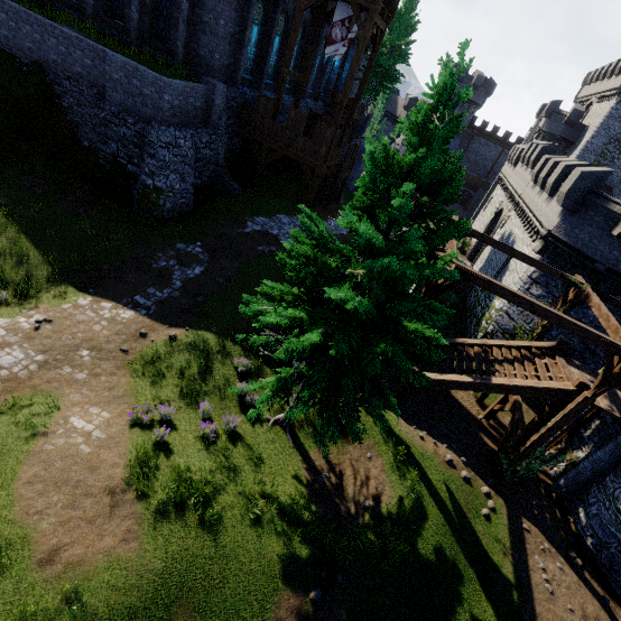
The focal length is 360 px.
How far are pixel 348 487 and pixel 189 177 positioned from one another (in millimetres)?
16859

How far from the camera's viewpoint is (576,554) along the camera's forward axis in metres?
12.1

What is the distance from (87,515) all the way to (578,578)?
49.9 ft

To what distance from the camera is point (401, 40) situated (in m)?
38.2

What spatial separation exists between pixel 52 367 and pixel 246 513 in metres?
8.27

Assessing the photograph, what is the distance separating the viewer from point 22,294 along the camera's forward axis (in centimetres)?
1461

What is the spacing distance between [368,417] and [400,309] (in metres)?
6.74

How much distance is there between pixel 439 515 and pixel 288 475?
5.17 m

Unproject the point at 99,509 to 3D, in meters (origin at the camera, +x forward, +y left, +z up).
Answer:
(8.70, 5.12, -4.86)

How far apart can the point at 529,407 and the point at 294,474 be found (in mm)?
16132

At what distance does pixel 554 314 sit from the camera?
10402mm

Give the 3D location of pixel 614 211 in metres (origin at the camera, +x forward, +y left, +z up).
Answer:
(16.41, -14.26, 4.60)

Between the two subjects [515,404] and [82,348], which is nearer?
[82,348]

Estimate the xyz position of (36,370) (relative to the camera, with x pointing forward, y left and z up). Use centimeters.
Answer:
(1213, 898, -202)

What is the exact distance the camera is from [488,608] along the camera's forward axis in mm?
9928

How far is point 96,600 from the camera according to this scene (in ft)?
24.3

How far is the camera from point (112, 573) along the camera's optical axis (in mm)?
7816

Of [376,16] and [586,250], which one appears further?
[376,16]

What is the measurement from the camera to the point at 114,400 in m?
11.8

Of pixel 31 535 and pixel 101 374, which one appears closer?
pixel 31 535

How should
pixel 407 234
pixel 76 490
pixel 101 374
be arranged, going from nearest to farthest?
pixel 407 234
pixel 76 490
pixel 101 374

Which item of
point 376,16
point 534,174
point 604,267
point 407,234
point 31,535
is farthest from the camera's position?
point 534,174

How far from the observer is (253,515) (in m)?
9.59
